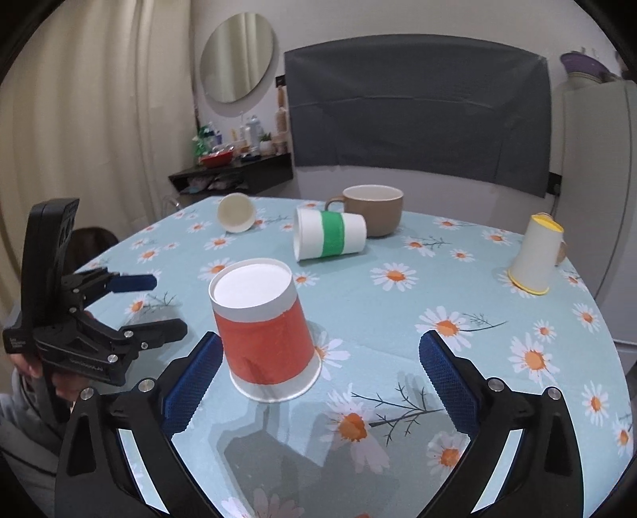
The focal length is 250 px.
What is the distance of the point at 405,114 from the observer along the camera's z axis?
0.772 m

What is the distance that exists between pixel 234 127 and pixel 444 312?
1370 mm

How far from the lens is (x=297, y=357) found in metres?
0.156

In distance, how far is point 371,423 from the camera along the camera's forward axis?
0.466 ft

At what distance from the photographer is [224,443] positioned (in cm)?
13.0

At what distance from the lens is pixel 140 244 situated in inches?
18.03

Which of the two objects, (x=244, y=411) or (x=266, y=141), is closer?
(x=244, y=411)

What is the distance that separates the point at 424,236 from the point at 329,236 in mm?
182

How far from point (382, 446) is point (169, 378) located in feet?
0.449

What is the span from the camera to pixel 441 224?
0.426 meters

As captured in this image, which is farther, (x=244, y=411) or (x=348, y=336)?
(x=348, y=336)

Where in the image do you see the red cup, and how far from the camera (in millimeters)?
(268, 331), 135 millimeters

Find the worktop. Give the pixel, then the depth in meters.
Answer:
[478, 279], 0.270 meters

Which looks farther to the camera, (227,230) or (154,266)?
(227,230)

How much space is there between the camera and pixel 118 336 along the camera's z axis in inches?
4.46

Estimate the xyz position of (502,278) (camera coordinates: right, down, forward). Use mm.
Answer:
(254, 18, 266)

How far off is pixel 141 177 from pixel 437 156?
1.423 meters

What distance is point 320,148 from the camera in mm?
1023

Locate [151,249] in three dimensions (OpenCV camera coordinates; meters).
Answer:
(-0.343, -0.033, 0.424)
